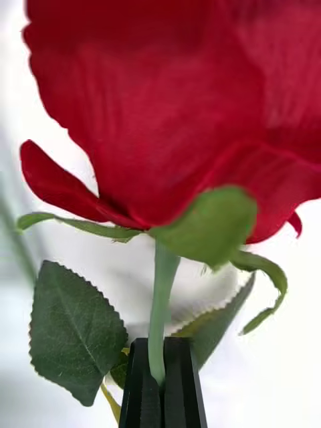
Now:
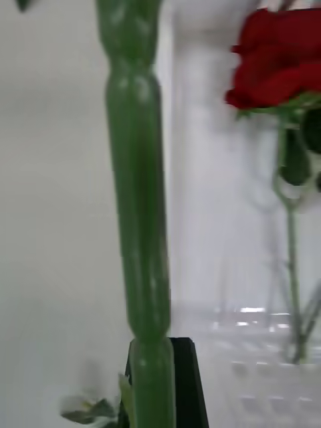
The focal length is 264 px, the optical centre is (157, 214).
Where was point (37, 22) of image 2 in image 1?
out of view
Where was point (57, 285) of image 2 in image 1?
out of view
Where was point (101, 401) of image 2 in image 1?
out of view
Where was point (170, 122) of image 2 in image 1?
out of view
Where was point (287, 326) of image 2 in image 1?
out of view
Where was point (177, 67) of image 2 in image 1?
out of view
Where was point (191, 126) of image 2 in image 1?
out of view
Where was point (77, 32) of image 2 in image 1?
out of view
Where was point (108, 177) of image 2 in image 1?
out of view
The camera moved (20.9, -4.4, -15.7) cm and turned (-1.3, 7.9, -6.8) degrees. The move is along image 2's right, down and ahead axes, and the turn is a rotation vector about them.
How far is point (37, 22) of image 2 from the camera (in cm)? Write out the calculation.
Match in image 1: out of view, so can't triangulate
Estimated depth ~ 24.5 cm
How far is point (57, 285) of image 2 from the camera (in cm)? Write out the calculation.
Match in image 1: out of view, so can't triangulate
Estimated depth ~ 28.6 cm
